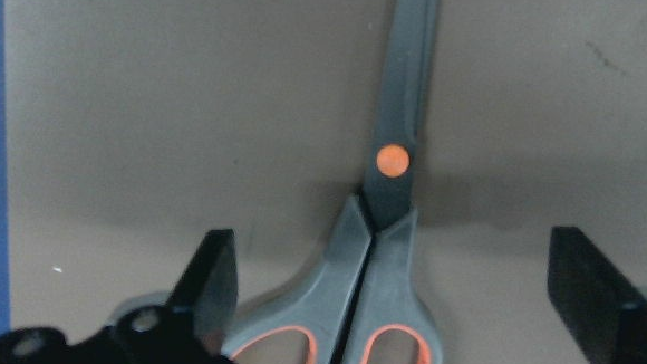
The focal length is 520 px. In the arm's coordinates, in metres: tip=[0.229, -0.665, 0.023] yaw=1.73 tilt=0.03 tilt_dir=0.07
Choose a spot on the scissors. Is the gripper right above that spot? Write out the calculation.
Scissors: at (392, 212)
Spot straight below the gripper: (392, 230)
Offset right in the image ≈ 0.001 m
Offset up in the image ≈ 0.005 m
Image right, in the arm's axes = (cos(yaw), sin(yaw)) = (cos(1.73), sin(1.73)) = (-0.159, 0.987)
Image up, in the arm's axes = (-sin(yaw), cos(yaw)) = (-0.987, -0.159)
Move = offset right · image right + offset up · image up = 0.001 · (-0.159, 0.987) + 0.005 · (-0.987, -0.159) = (-0.005, 0.000) m
Goal = tip + move = (0.229, -0.665) + (-0.005, 0.000) = (0.224, -0.665) m
Distance to move = √((-0.005)² + 0.000²) = 0.005 m
Lined up (within 0.02 m)? 0.005 < 0.02, so yes
